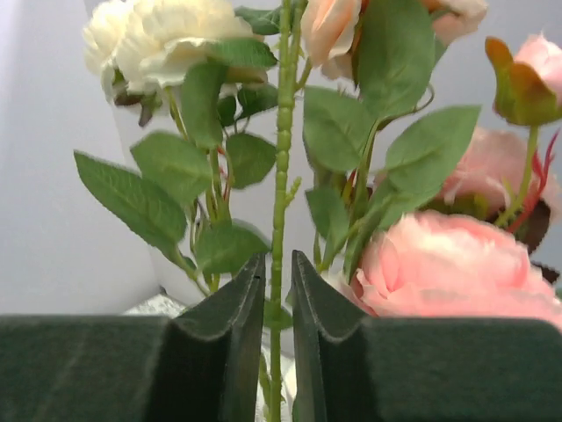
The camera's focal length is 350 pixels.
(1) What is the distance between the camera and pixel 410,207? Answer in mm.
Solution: 127 millimetres
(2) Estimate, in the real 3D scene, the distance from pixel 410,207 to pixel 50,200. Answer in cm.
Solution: 82.3 centimetres
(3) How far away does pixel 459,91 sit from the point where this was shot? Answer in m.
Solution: 0.353 metres
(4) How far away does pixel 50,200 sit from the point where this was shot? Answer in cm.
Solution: 74.0 centimetres
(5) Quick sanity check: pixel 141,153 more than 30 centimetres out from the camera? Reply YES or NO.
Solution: NO
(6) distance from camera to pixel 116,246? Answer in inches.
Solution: 33.8 inches
